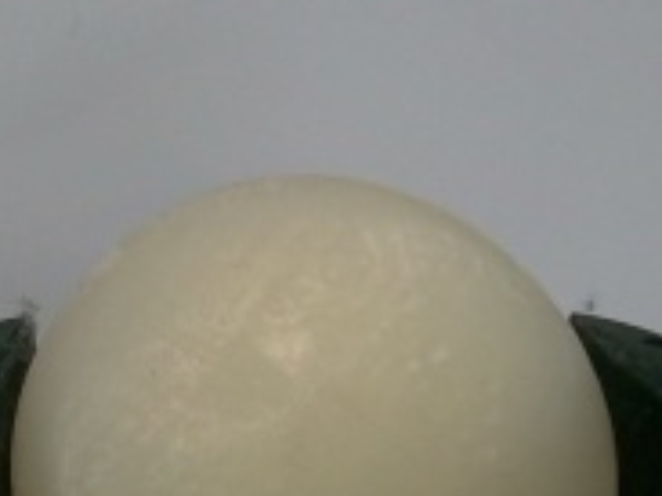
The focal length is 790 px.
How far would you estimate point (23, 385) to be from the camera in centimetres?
8.2

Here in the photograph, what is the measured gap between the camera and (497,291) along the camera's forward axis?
0.083 meters

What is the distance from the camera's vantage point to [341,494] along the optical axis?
0.230ft

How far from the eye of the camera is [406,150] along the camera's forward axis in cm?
20.3

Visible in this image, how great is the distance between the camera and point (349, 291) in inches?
3.06

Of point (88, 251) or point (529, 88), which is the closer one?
point (88, 251)

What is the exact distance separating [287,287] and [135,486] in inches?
0.95

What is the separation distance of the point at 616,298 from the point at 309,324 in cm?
13.3

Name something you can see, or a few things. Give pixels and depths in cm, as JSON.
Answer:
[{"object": "ball", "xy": [316, 468], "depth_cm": 7.1}]

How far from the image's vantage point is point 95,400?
7.4cm

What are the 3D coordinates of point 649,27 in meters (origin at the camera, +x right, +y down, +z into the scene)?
(0.086, -0.060, 0.236)

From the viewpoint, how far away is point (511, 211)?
0.199 m

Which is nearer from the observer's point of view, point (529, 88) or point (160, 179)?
point (160, 179)

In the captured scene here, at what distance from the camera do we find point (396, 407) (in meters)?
0.074

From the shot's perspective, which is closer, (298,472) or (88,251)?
(298,472)

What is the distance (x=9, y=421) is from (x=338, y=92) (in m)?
0.147

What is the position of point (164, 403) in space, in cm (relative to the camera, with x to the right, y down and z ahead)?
(-1.6, 1.5, 7.3)
